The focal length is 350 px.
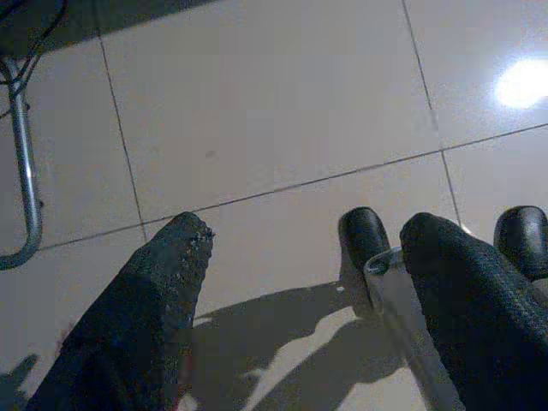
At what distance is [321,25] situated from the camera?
0.632 meters

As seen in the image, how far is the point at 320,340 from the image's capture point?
619 mm

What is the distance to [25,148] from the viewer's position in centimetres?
66.9

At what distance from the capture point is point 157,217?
2.174ft

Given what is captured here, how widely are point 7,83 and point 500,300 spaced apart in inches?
34.70

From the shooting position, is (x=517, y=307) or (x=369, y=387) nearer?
(x=517, y=307)

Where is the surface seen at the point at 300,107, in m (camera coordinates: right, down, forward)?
(0.046, -0.185, 0.640)

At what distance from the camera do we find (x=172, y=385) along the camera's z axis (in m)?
0.077

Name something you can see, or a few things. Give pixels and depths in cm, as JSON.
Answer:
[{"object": "metal stand leg", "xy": [22, 171], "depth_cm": 67.0}]

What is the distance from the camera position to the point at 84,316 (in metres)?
0.065

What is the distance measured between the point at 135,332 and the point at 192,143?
0.638 m

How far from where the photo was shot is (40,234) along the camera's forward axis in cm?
67.5

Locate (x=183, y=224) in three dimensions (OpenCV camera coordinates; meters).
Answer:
(-0.025, 0.004, 0.092)

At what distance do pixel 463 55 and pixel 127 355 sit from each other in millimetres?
715

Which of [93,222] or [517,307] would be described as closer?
[517,307]

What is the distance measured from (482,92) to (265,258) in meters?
0.481

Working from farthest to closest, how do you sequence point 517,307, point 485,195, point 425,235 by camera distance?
1. point 485,195
2. point 425,235
3. point 517,307

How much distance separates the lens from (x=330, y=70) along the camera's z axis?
63.2cm
